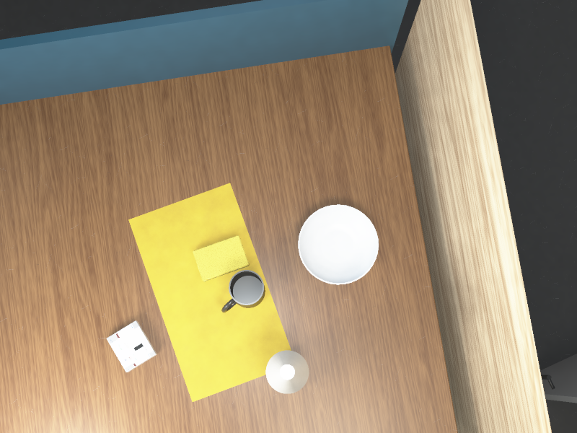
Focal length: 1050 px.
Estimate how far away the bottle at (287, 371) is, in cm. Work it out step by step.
Real size ≈ 8.7 cm
Endpoints: (287, 350), (287, 393)
Size in the image = 393 - 350 = 43 px
Depth = focal length * real size / size in the image = 1050 * 8.7 / 43 = 212.4 cm
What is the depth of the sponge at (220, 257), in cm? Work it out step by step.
Real size ≈ 11.0 cm
Endpoints: (198, 266), (243, 250)
Size in the image = sqrt((243 - 198)^2 + (266 - 250)^2) = 48 px
Depth = focal length * real size / size in the image = 1050 * 11.0 / 48 = 240.6 cm
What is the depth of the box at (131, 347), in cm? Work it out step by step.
Real size ≈ 8.9 cm
Endpoints: (121, 329), (141, 363)
Size in the image = sqrt((141 - 121)^2 + (363 - 329)^2) = 39 px
Depth = focal length * real size / size in the image = 1050 * 8.9 / 39 = 239.6 cm
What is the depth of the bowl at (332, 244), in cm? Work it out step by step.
Real size ≈ 18.1 cm
Endpoints: (298, 244), (378, 244)
Size in the image = 378 - 298 = 80 px
Depth = focal length * real size / size in the image = 1050 * 18.1 / 80 = 237.6 cm
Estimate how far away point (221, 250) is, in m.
2.38
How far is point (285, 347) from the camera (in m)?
2.37
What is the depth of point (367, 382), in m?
2.36
